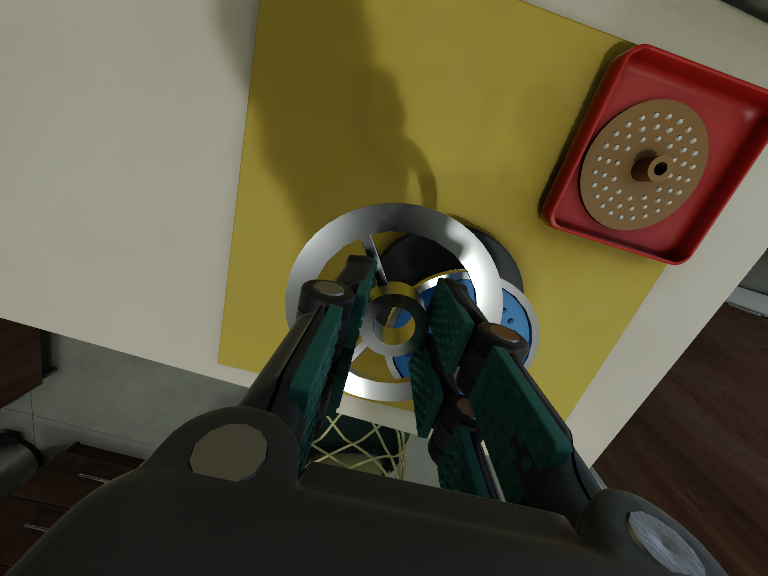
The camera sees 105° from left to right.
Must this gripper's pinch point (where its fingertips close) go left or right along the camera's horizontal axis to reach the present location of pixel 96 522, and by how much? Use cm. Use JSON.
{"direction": "left", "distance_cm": 2.8}

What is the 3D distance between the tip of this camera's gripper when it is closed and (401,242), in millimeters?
136

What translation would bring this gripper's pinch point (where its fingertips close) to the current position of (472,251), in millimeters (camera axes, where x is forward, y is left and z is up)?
(7, -36, 36)

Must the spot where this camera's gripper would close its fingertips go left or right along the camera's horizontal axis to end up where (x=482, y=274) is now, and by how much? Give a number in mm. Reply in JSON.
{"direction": "right", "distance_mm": 41}

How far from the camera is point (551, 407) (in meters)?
0.063

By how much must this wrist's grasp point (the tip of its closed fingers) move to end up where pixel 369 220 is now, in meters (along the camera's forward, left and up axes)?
(0.003, 0.011, 0.049)

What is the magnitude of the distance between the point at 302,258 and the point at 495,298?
9.3 cm

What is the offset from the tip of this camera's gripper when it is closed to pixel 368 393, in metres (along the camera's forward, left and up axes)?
(0.035, 0.013, -0.038)

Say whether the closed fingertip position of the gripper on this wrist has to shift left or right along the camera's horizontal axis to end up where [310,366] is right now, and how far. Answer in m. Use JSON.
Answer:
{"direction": "left", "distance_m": 0.018}

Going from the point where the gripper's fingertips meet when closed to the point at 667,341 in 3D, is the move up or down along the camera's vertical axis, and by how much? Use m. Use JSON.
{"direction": "down", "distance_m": 0.034}

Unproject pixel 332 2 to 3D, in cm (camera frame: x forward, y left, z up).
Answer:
(20.6, 3.6, 19.7)

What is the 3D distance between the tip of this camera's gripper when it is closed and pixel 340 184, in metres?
0.164

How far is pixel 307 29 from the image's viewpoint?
211 millimetres

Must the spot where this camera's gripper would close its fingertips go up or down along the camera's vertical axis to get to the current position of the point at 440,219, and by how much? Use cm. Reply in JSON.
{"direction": "up", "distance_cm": 5.0}

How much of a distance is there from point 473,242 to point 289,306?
0.092 m

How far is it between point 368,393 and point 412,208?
0.101 m

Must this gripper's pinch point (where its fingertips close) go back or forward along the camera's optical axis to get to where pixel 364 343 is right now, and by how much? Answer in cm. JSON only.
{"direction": "forward", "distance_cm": 2.4}

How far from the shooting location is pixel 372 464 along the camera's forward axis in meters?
1.117

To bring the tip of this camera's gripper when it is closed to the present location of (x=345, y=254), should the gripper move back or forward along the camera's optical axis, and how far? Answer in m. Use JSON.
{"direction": "forward", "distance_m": 0.140}

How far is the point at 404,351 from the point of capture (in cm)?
13.9
